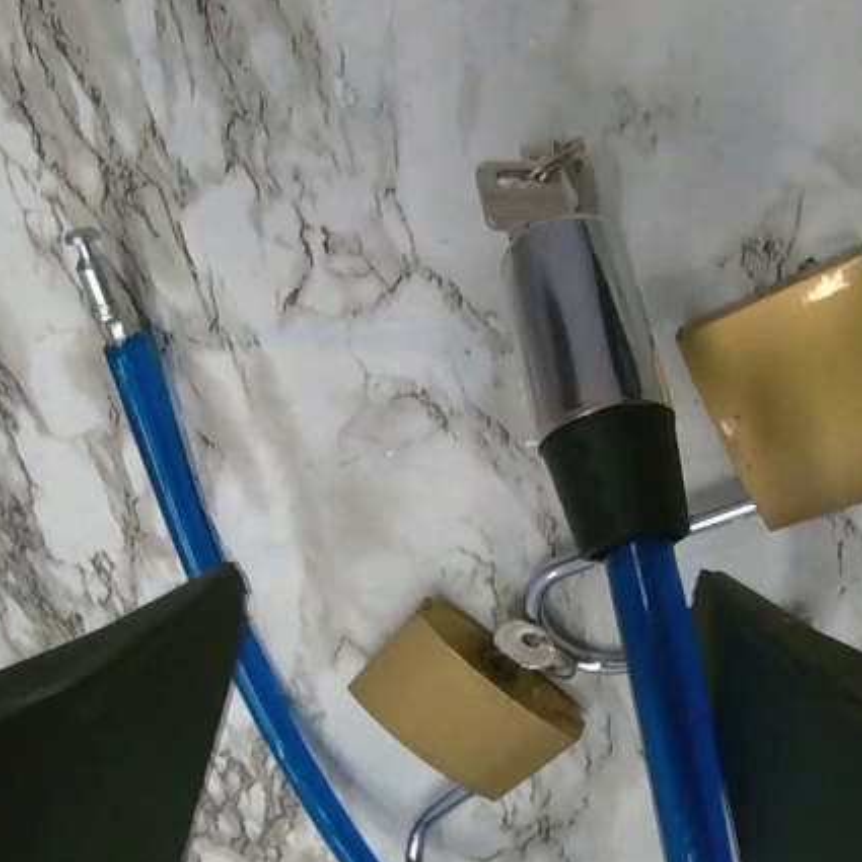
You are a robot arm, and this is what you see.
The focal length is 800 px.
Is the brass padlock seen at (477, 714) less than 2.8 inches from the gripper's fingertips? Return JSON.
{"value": false}
